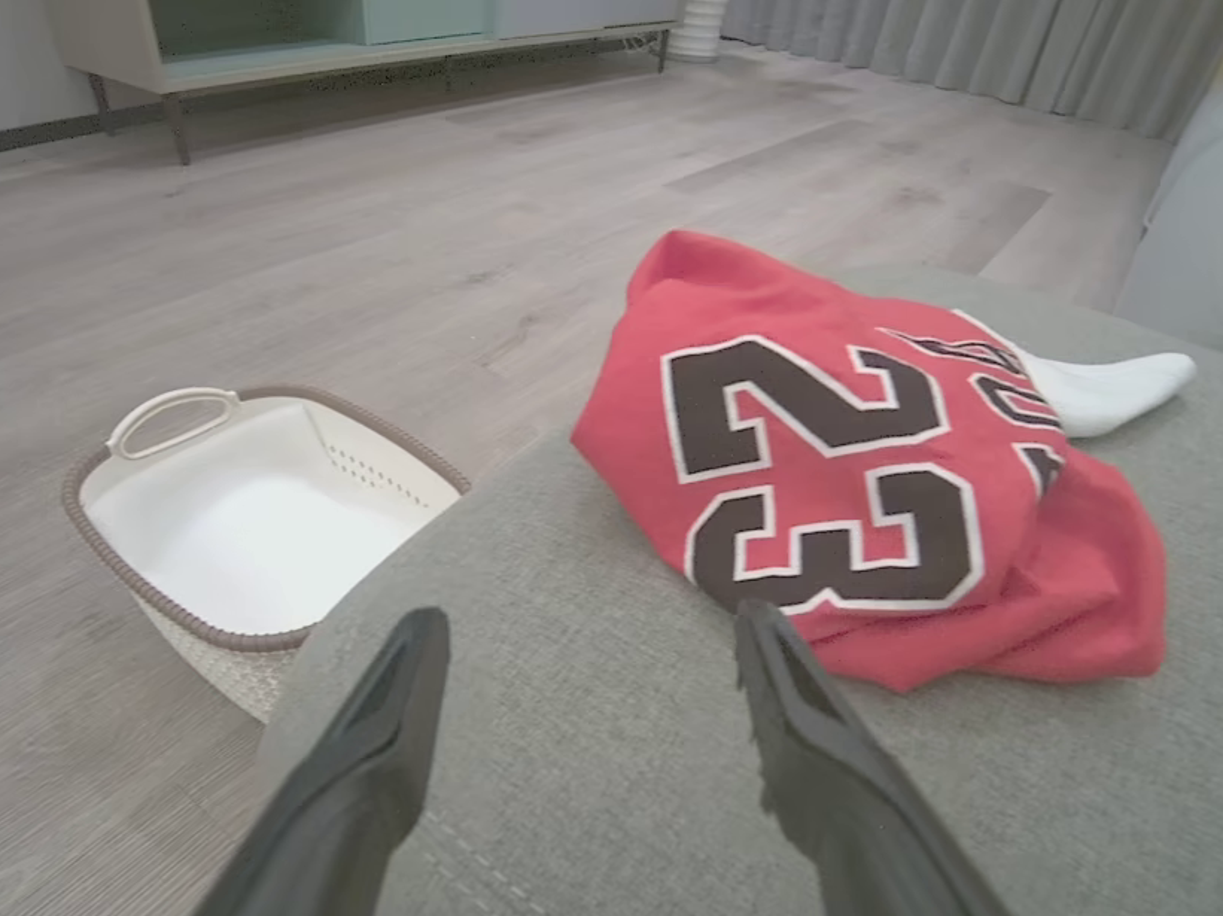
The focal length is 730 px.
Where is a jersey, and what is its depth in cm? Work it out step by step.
Position in the image: (823, 444)
Endpoints: (590, 398), (1164, 573)
Apparent span = √((1164 - 590)² + (573 - 398)²) = 600 px
Real span ≈ 16.8 cm
Depth = focal length × real span / apparent span = 730 × 16.8 / 600 = 20.4 cm
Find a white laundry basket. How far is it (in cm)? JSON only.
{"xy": [240, 519], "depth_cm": 65.3}
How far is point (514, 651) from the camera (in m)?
0.215
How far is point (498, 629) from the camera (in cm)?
22.2
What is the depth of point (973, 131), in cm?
245.0
